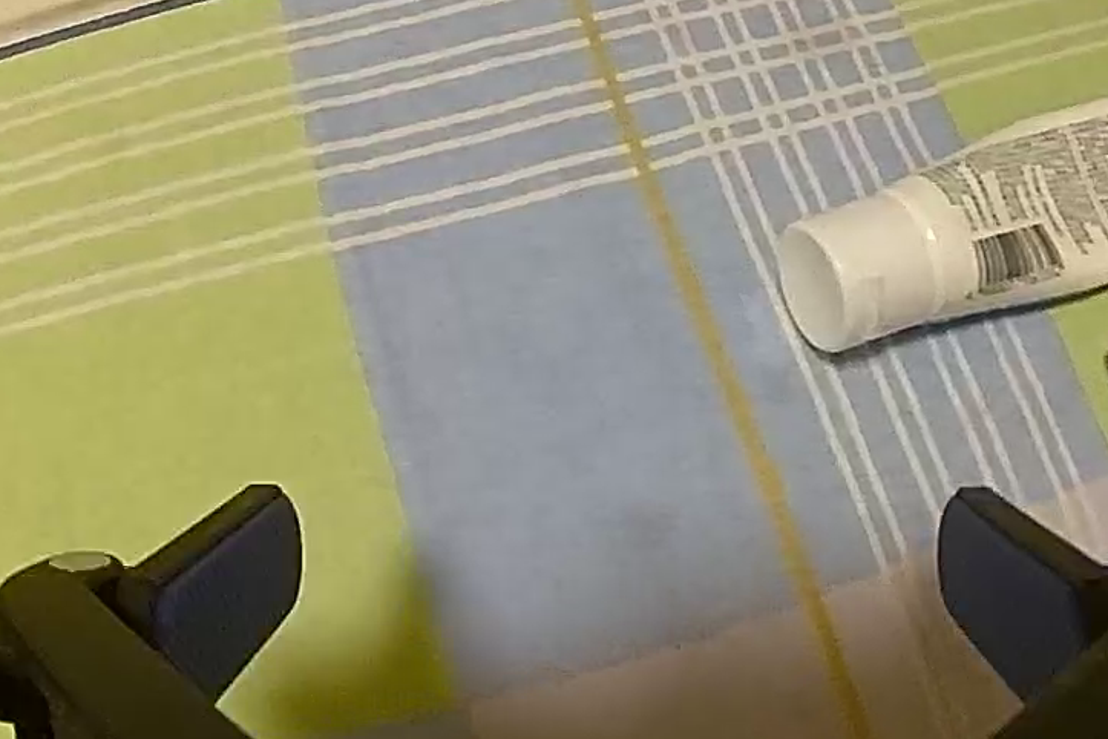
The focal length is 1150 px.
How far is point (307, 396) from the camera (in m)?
0.226
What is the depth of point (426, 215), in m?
0.245
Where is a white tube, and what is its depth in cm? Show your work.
Position in the image: (1062, 203)
Edges: (992, 135), (1051, 298)
Size in the image = √((1051 - 992)² + (298 - 135)²) = 173 px
Physical size ≈ 3.8 cm
Distance = focal length × physical size / size in the image = 1150 × 3.8 / 173 = 25.3 cm
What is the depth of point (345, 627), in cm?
20.7
